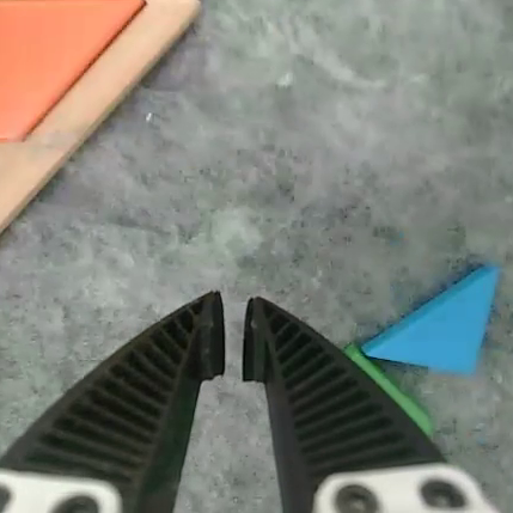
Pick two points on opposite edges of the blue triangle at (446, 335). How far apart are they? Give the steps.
Actual span: about 2.5 cm
Endpoints: (425, 302), (470, 371)
Span in the image = sqrt((470 - 425)^2 + (371 - 302)^2) = 82 px
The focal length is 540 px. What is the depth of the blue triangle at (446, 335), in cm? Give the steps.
Depth = focal length * actual span / span in the image = 540 * 2.5 / 82 = 16.5 cm
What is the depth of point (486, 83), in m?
0.16
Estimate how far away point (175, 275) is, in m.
0.16
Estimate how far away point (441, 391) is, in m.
0.17
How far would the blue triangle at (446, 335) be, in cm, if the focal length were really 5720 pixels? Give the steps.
Depth = focal length * actual span / span in the image = 5720 * 2.5 / 82 = 174.4 cm
